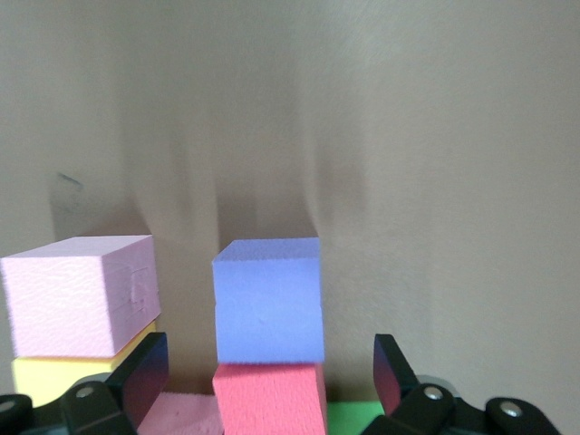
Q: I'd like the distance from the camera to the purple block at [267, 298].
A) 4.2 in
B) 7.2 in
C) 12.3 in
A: B
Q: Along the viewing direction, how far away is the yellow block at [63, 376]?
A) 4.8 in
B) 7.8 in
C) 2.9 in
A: B
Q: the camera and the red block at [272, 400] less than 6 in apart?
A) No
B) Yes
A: A
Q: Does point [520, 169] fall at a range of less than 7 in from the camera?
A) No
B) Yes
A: A
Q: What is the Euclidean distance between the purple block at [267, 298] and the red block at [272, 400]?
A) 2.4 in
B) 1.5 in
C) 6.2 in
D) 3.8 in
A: A
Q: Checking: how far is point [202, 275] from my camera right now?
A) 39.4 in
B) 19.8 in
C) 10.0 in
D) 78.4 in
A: C
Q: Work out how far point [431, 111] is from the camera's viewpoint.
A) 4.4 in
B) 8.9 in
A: B
